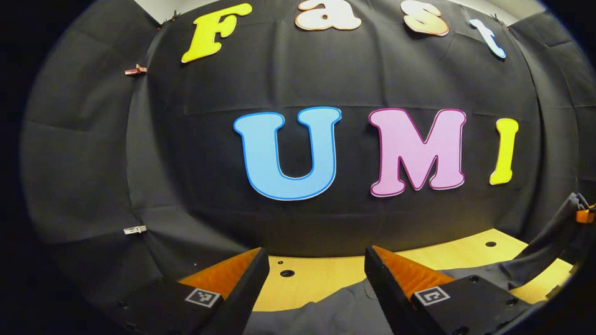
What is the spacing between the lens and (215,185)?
66.2cm

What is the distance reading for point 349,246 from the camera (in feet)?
2.278

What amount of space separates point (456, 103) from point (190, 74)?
96.7 centimetres

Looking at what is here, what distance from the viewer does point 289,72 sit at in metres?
0.562

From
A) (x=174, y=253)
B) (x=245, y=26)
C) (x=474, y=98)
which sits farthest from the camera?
(x=174, y=253)

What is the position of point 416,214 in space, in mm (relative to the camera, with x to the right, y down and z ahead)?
(414, 195, 595)

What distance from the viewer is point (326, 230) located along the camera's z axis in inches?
26.50

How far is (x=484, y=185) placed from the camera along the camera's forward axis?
510 mm

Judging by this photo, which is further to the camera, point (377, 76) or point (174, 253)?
point (174, 253)

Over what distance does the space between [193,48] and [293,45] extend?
0.415 m

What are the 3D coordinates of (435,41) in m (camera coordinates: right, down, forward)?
(0.481, -0.515, 0.449)

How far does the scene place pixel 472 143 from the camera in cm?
49.5

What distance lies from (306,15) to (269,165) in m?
0.630

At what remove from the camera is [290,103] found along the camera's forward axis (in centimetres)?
57.6

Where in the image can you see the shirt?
[347,330]

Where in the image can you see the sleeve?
(546, 237)

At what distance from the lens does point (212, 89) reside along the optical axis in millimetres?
600

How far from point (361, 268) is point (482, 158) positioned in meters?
0.652

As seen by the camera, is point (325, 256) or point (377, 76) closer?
point (377, 76)
